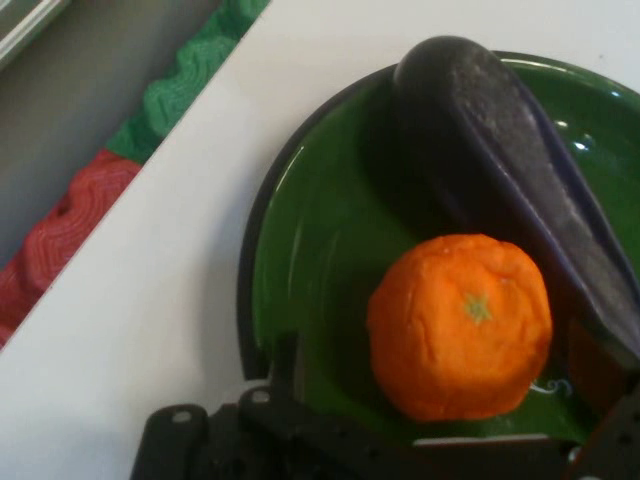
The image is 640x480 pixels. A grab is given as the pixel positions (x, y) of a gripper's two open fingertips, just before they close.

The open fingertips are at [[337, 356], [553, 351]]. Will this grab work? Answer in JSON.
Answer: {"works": true}

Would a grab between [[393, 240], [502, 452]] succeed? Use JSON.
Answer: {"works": true}

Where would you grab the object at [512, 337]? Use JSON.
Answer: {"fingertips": [[405, 226], [494, 468]]}

